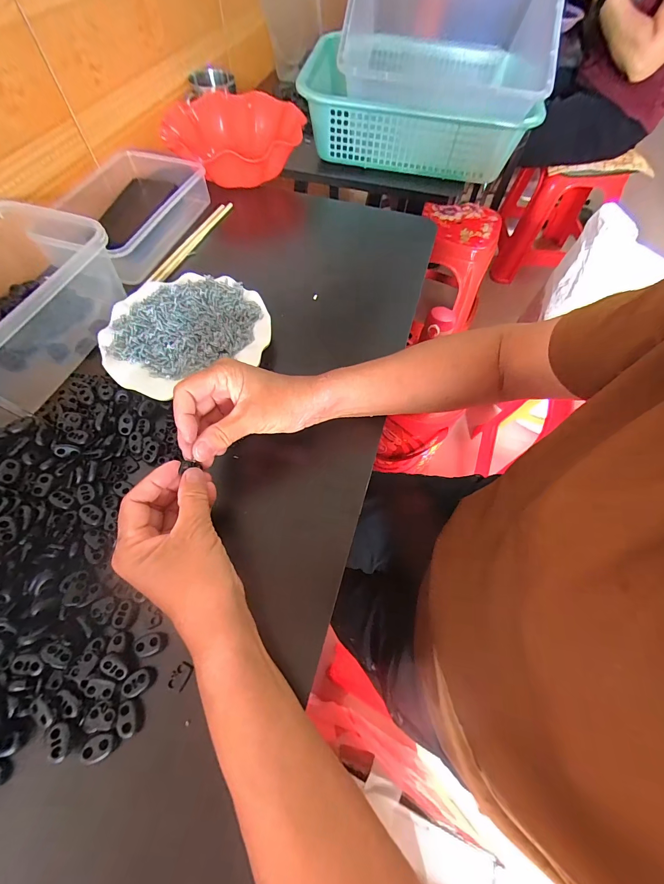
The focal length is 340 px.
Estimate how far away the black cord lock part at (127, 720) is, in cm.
24.0
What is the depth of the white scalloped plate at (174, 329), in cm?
39.9
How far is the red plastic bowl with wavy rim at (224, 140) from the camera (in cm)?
60.4
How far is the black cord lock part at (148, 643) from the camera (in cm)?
26.2
